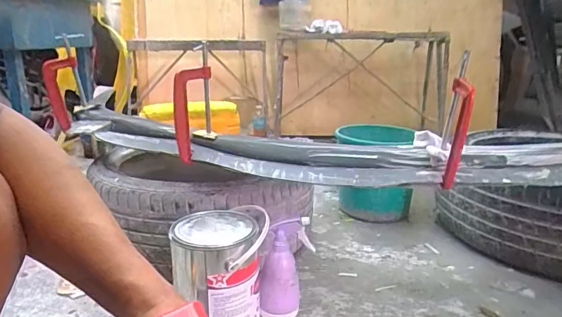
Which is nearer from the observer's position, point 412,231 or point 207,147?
point 207,147

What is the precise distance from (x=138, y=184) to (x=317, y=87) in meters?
1.685

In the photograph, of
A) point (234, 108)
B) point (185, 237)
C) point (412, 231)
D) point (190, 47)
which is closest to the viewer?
point (185, 237)

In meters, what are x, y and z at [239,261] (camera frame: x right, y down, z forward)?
(-0.071, 0.176, 0.732)

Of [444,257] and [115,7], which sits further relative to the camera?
[115,7]

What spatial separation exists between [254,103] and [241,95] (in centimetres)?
9.1

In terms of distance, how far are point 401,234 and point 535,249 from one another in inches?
14.47

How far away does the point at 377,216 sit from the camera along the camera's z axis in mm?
1381

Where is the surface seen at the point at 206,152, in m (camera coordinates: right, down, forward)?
(-0.163, -0.012, 0.933)

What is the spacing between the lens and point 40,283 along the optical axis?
1.000 metres

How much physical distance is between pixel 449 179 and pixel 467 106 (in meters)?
0.140

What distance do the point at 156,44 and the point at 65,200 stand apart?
213.5 cm

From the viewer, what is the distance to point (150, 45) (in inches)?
90.37

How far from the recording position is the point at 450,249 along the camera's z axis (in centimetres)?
119.2

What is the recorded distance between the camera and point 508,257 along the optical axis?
1070mm

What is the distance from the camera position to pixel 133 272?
304 millimetres

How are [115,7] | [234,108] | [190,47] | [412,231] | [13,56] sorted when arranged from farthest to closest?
[115,7]
[190,47]
[234,108]
[13,56]
[412,231]

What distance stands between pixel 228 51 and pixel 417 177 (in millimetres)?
1739

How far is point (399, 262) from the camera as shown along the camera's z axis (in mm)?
1119

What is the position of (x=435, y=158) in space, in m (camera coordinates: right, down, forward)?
(0.303, 0.001, 0.837)

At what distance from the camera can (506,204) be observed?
105.6cm

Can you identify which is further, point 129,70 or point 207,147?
point 129,70

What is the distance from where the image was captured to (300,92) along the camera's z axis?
8.290 ft
